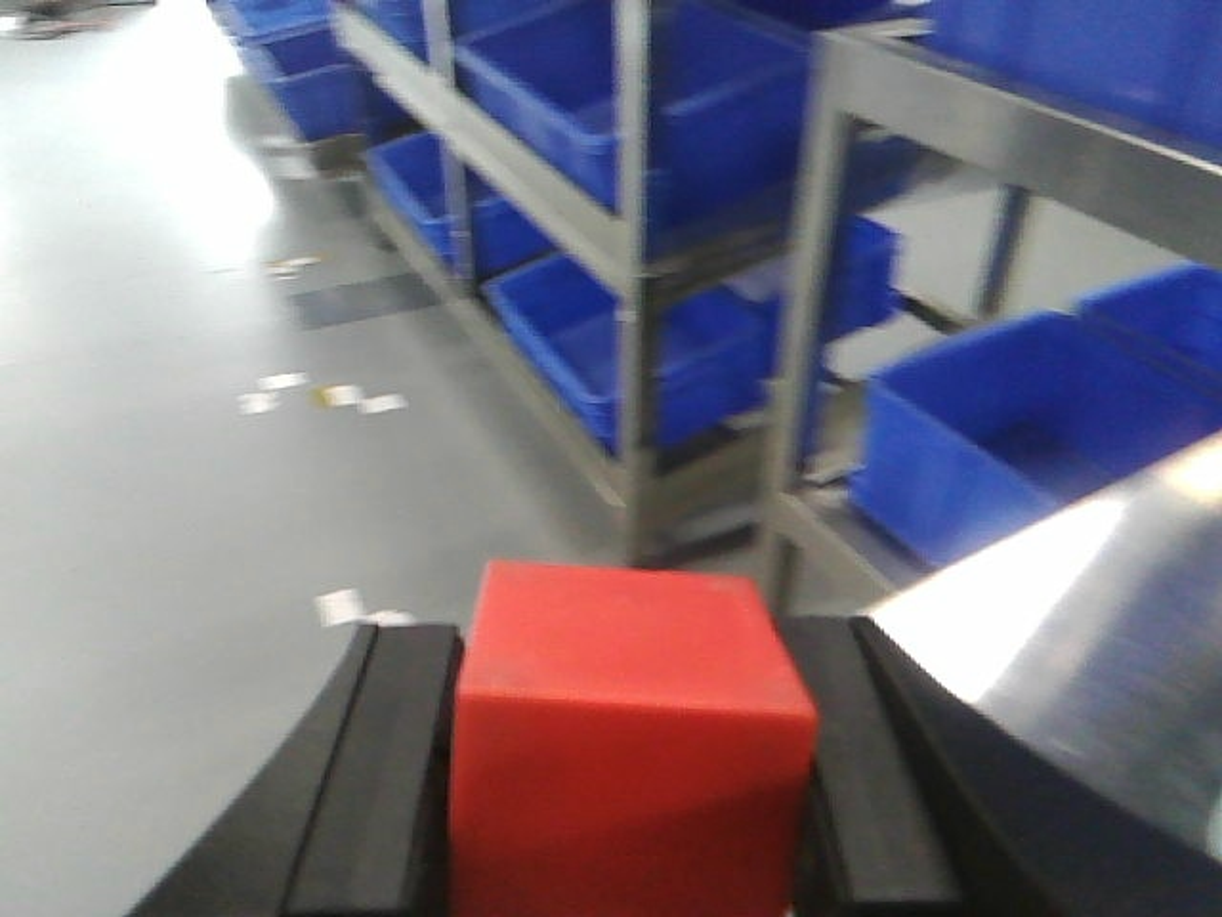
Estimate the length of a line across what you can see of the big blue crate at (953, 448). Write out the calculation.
Actual span: about 35.0 cm
Edge pixels: (852, 499), (1136, 357)
Apparent span = sqrt((1136 - 852)^2 + (499 - 357)^2) = 318 px
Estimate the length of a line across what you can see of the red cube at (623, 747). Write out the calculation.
Actual span: about 3.3 cm
Edge pixels: (456, 737), (810, 760)
Apparent span = sqrt((810 - 456)^2 + (760 - 737)^2) = 355 px
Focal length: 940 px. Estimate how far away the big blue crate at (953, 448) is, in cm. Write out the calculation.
Depth = focal length * actual span / apparent span = 940 * 35.0 / 318 = 103.5 cm
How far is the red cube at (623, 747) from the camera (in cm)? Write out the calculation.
Depth = focal length * actual span / apparent span = 940 * 3.3 / 355 = 8.7 cm
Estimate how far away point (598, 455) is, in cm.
150.0
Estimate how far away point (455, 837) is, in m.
0.09
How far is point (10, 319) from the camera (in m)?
2.05
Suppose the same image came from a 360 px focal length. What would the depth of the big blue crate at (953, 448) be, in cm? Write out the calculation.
Depth = focal length * actual span / apparent span = 360 * 35.0 / 318 = 39.6 cm
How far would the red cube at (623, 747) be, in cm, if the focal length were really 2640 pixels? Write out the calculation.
Depth = focal length * actual span / apparent span = 2640 * 3.3 / 355 = 24.5 cm
